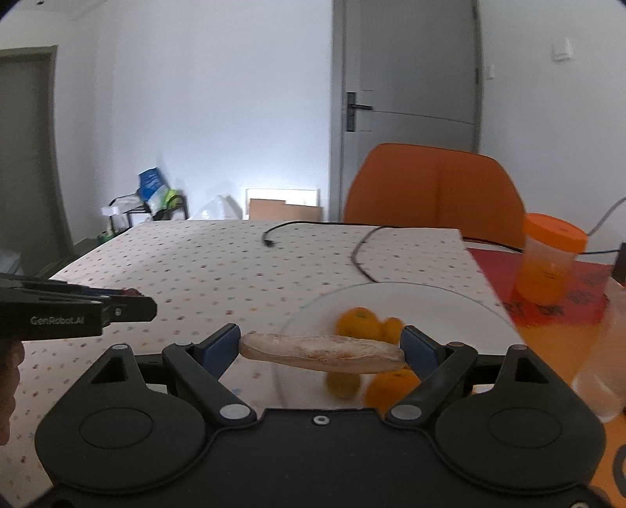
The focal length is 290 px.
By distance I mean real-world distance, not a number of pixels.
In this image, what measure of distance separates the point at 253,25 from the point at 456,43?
1209mm

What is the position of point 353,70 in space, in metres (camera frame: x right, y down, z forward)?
(0.176, -1.048, 1.382)

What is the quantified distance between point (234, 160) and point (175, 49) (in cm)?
95.5

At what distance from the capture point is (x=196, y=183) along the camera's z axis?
1800mm

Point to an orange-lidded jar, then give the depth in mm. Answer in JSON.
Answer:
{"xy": [550, 266], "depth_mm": 290}

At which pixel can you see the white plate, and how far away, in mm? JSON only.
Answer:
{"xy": [430, 305], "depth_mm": 272}

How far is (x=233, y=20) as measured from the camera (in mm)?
1318

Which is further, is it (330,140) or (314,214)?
(314,214)

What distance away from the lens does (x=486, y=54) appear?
115.5 cm

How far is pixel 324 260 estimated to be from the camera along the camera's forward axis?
419mm

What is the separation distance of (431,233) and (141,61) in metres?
2.252

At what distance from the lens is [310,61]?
4.611ft

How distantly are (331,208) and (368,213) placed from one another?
109.1 centimetres

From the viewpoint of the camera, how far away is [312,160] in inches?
65.19

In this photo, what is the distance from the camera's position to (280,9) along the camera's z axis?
4.155ft

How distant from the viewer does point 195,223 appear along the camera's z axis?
57.5 cm

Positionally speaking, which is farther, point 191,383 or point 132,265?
point 132,265

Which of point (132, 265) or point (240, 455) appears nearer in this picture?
point (240, 455)

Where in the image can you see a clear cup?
(603, 351)

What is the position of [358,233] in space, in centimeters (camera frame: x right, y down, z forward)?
(6.6, -4.4, 51.6)
